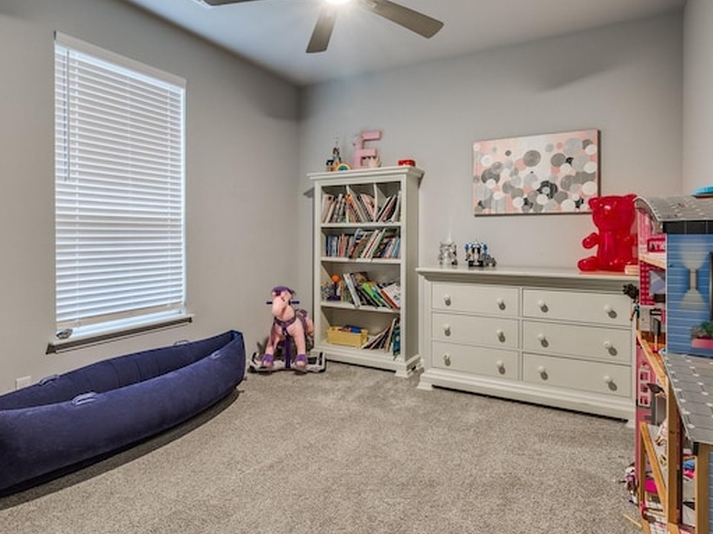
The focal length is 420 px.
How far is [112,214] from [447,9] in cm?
242

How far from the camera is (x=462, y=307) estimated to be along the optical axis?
2.86 m

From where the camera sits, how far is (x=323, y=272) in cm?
375

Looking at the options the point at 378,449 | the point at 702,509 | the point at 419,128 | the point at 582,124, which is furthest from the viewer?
the point at 419,128

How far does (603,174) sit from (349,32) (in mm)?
2015

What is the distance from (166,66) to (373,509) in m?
2.88

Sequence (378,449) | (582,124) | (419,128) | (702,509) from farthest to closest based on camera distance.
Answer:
(419,128)
(582,124)
(378,449)
(702,509)

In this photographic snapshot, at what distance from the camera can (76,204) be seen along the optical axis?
2.34 metres

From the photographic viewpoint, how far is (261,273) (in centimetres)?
363

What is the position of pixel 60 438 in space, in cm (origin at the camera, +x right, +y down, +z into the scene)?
(-125, 72, 182)

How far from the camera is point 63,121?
2256mm

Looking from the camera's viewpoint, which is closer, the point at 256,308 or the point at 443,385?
the point at 443,385

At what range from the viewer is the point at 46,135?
2.18 m

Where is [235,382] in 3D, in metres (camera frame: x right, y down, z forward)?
(-0.77, 0.72, 2.70)

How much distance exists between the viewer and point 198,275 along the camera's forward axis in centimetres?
309

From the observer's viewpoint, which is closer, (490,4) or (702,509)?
(702,509)

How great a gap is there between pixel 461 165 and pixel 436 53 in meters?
0.90

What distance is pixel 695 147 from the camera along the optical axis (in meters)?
2.26

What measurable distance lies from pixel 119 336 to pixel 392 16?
7.84 ft

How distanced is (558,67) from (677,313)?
2.48 metres

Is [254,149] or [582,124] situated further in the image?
[254,149]

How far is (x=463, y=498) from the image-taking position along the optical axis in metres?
1.78

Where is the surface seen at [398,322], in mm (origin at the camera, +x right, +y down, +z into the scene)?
(343, 446, 3430)
